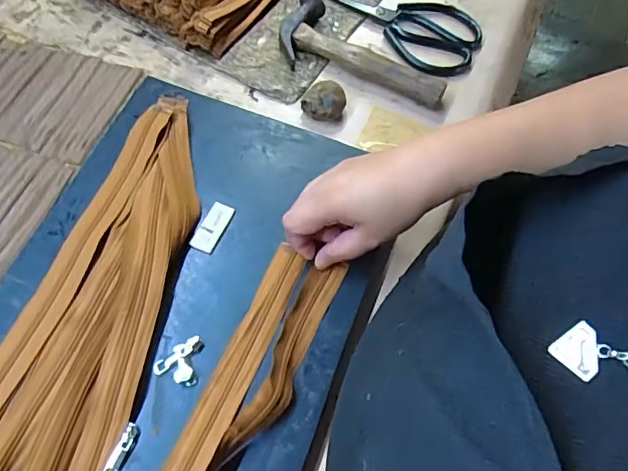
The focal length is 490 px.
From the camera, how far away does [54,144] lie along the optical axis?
49.2 centimetres

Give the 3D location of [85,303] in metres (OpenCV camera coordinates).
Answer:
(-0.187, 0.056, 0.399)

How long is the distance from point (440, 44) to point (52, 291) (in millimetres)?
495

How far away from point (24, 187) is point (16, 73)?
151 mm

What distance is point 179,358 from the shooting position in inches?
15.42

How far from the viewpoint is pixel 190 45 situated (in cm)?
54.7

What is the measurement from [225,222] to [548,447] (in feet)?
1.078

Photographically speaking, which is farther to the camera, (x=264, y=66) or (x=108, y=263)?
(x=264, y=66)

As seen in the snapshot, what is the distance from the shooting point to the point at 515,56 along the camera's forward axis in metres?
0.608

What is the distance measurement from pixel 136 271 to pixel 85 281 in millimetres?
56

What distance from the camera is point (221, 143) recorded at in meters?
0.485

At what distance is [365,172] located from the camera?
380mm

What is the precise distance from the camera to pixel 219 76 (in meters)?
0.545

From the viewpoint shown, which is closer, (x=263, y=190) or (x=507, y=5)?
(x=263, y=190)

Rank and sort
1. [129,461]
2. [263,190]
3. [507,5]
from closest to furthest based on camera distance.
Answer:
[129,461], [263,190], [507,5]

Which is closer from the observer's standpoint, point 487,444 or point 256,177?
point 487,444

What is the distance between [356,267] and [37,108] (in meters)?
0.376

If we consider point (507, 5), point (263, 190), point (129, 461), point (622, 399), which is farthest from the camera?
point (507, 5)

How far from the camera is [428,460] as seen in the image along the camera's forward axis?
0.215m

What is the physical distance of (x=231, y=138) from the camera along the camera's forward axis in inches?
19.30

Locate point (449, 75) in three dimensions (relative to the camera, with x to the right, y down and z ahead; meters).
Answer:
(0.157, -0.185, 0.563)

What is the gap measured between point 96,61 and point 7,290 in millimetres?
267

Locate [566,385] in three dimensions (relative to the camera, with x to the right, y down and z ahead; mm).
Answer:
(105, 63, 204)
